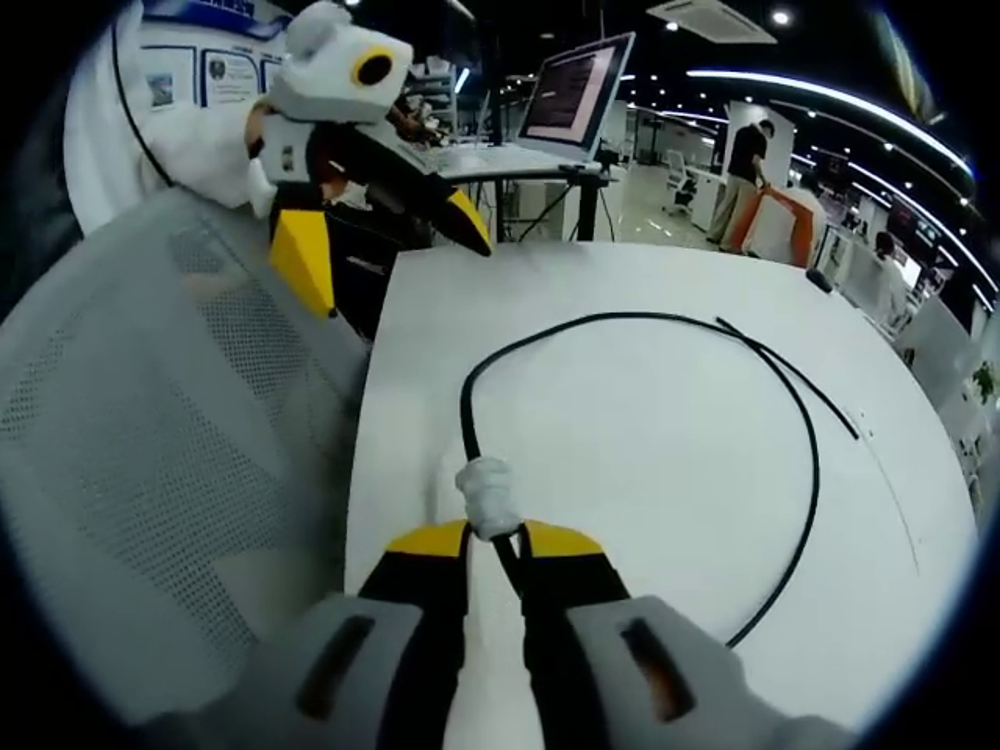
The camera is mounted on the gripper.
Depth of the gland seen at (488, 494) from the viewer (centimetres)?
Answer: It's 12.2 centimetres away.
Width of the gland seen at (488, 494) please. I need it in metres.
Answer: My estimate is 0.019 metres.
